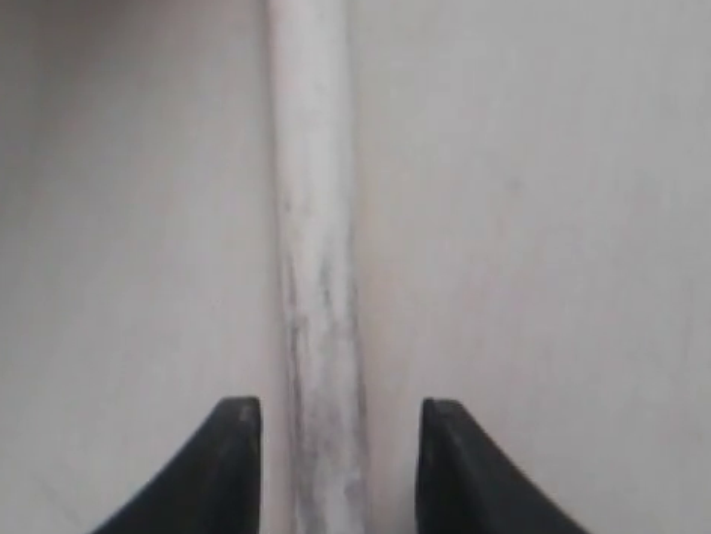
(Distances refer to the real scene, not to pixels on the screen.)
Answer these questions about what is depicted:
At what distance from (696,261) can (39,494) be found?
0.129 meters

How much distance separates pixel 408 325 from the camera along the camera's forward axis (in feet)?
0.443

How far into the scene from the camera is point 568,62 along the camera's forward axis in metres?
0.131

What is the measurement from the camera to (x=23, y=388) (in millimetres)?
146

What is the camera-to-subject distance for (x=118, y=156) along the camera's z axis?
143mm

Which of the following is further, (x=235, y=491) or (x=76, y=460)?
(x=76, y=460)

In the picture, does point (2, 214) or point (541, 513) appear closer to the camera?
point (541, 513)

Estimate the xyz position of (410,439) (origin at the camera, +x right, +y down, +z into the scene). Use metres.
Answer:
(0.010, 0.031, 0.135)

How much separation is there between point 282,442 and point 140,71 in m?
0.076

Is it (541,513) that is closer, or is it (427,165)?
(541,513)

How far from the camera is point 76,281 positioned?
5.69 inches

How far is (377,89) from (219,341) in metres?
0.056

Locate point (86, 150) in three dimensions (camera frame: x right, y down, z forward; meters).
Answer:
(-0.052, -0.023, 0.144)

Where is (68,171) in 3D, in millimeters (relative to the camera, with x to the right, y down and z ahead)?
(-56, -19, 144)

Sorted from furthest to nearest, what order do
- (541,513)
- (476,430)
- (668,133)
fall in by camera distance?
(668,133)
(476,430)
(541,513)

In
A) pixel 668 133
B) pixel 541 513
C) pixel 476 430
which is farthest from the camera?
pixel 668 133

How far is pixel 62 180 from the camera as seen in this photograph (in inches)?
5.69

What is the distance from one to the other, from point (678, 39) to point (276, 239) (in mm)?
78

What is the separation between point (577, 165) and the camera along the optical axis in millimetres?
131

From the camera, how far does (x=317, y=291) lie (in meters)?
0.132

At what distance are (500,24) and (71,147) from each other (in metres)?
0.085

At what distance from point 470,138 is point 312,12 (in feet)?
0.123

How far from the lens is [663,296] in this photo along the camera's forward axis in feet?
0.422
